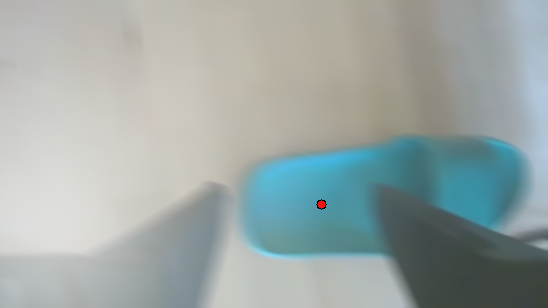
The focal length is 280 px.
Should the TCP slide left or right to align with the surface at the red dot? Right
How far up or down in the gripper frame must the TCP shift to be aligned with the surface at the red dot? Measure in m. 0.069 m down
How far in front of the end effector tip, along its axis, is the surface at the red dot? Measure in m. 0.112 m
